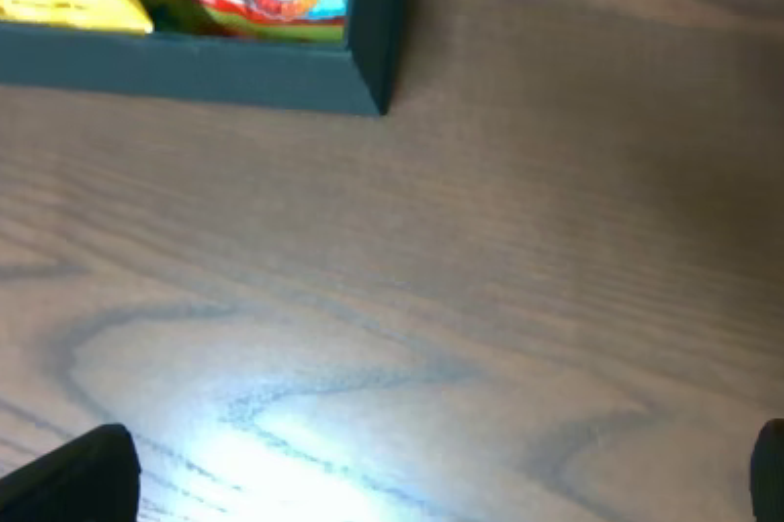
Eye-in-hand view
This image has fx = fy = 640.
How much does the wrist need to advance for the fingertips to be even with the box at [278, 75], in cm? Leave out the unit.
19.2
Give the lateral move that would center the gripper on the box at [278, 75]. [cm] Leave out the unit. Count right as positive.
-6.6
How far is the box at [278, 75] from the tool's pointing line, up or down, in the wrist camera image, in cm? Leave out the unit. Positive means down.
-2.5
